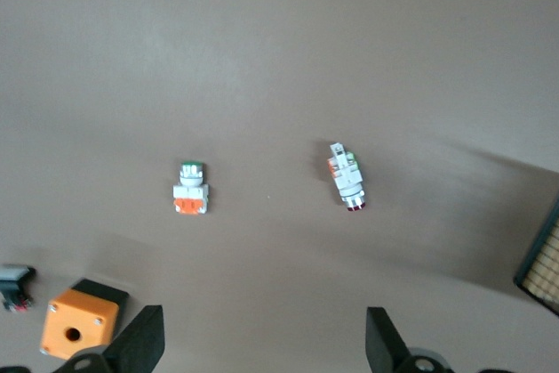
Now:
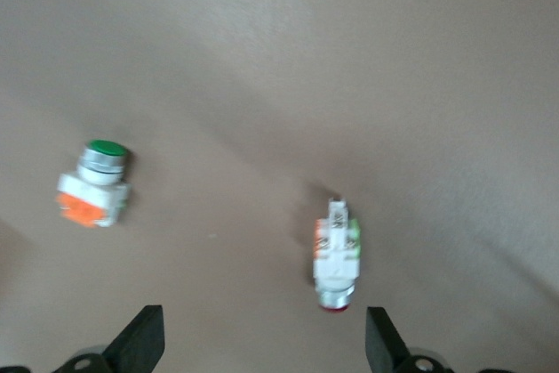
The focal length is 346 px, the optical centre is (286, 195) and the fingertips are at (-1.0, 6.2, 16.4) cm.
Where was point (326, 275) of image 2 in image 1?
[344, 186]
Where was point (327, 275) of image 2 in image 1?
[345, 185]
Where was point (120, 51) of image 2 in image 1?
[181, 106]
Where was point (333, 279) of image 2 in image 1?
[349, 187]
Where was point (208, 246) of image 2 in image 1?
[268, 204]
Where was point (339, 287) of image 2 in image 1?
[354, 192]
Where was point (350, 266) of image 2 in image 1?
[356, 174]
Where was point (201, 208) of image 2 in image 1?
[256, 182]
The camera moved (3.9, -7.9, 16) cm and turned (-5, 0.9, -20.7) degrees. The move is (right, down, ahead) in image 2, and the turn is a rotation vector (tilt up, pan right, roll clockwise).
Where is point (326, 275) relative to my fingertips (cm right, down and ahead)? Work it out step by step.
In image 1: (344, 186)
Lens distortion: small
Corrected for the turn = (344, 186) rotated by (5, -0.9, 20.7) degrees = (344, 177)
Parallax in y = 177 − 275 = -98 px
Pixels from centre = 177 − 195 = -18 px
Depth = (focal length × move down − pixels from centre × move ahead) / parallax = (346 × (-7.9) − (-18) × 16) / (-98) = (-2733.4 − (-288)) / (-98) = -2445.4 / (-98) = 25.0 cm
Right of the camera = (x − centre x) × depth / focal length = (326 − 286) × 25.0 / 346 = 2.9 cm
Down from the camera = (y − centre y) × depth / focal length = (275 − 195) × 25.0 / 346 = 5.8 cm
Offset = (right, down, depth) − fingertips = (2.9, 5.8, 25.0) − (-1.0, 6.2, 16.4) = (3.9, -0.4, 8.6) cm
Between the fingers? no
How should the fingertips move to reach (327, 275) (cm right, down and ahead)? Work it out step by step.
In image 1: (345, 185)
Lens distortion: small
Corrected for the turn = (345, 185) rotated by (5, -0.9, 20.7) degrees = (345, 176)
Parallax in y = 176 − 275 = -99 px
Pixels from centre = 176 − 195 = -19 px
Depth = (focal length × move down − pixels from centre × move ahead) / parallax = (346 × (-7.9) − (-19) × 16) / (-99) = (-2733.4 − (-304)) / (-99) = -2429.4 / (-99) = 24.5 cm
Right of the camera = (x − centre x) × depth / focal length = (327 − 286) × 24.5 / 346 = 2.9 cm
Down from the camera = (y − centre y) × depth / focal length = (275 − 195) × 24.5 / 346 = 5.7 cm
Offset = (right, down, depth) − fingertips = (2.9, 5.7, 24.5) − (-1.0, 6.2, 16.4) = (3.9, -0.5, 8.1) cm
Between the fingers? no
